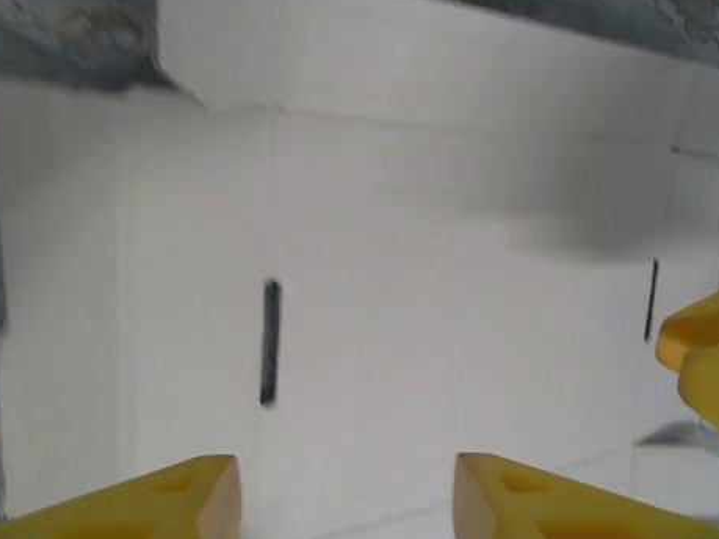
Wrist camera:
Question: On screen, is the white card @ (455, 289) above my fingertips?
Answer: Yes.

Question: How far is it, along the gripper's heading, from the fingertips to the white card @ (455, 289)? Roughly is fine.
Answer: 5in along the approach axis.

